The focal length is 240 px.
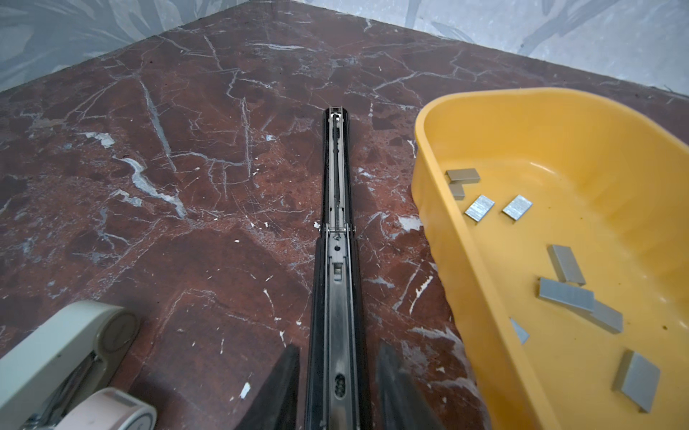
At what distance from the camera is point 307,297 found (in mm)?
169

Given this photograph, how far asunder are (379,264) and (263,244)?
0.301 ft

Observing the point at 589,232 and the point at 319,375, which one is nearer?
the point at 319,375

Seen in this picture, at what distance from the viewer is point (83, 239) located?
198 millimetres

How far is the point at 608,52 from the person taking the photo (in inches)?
13.73

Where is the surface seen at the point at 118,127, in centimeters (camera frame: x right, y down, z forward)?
(-25.3, -9.8, 28.3)

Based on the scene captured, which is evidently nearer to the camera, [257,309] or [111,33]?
[257,309]

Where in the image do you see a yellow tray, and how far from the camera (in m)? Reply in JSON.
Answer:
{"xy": [559, 122], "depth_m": 0.201}

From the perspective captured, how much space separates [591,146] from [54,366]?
14.57 inches

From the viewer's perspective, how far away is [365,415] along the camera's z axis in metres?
0.11

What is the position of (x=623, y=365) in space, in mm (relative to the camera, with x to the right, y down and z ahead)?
(165, 80, 139)

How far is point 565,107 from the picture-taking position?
194 millimetres

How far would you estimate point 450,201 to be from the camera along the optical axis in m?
0.13

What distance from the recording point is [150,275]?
18.0 cm

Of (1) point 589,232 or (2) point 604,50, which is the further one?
(2) point 604,50

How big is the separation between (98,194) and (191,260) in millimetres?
127

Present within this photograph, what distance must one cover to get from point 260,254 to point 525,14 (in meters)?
0.51

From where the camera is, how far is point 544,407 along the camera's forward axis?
0.263ft
